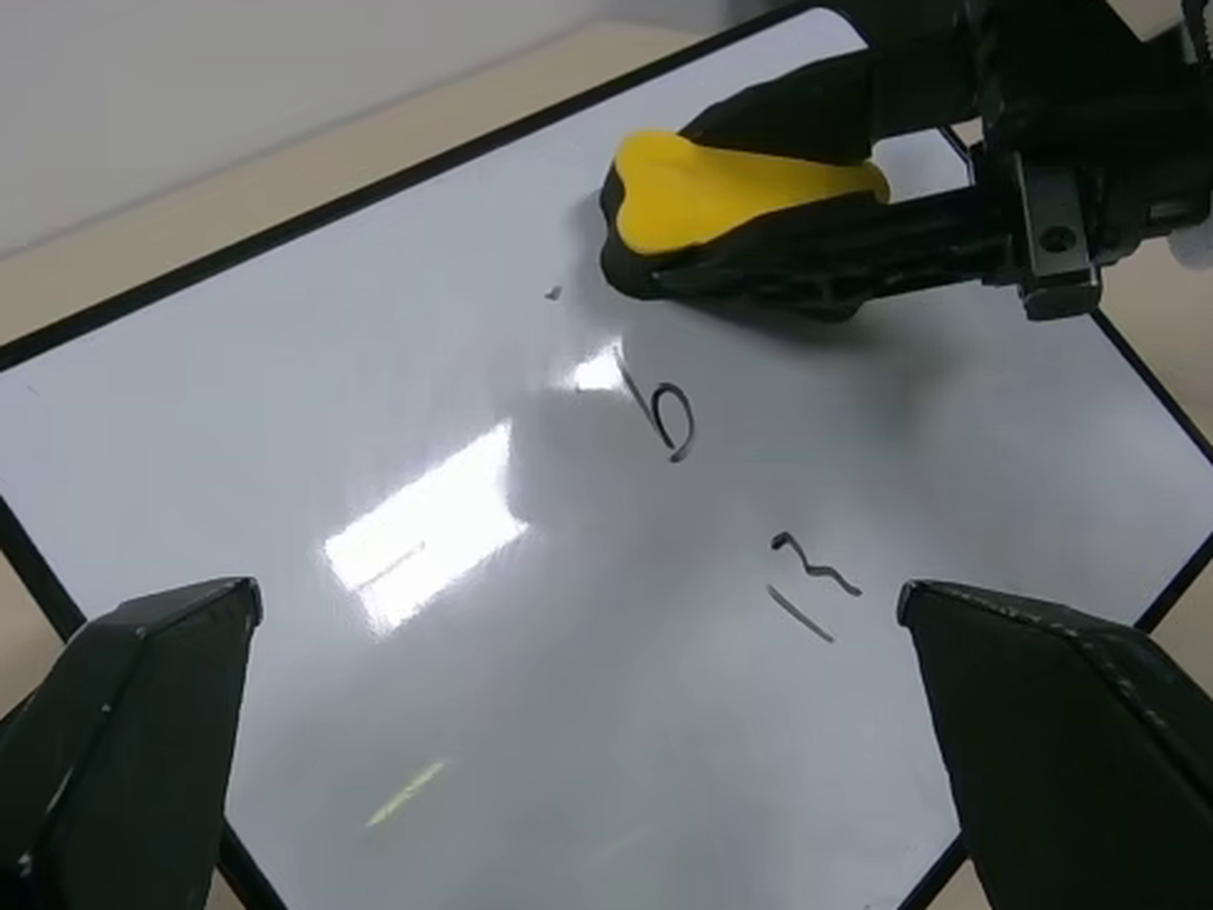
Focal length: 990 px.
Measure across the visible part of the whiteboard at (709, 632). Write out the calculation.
Real size ≈ 18.5 cm
Opposite edges: (369, 196), (909, 888)
Size in pixels = √((909 - 369)² + (888 - 196)²) = 878 px
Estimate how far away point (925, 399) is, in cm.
25.0
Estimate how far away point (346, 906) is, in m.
0.166
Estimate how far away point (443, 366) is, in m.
0.206
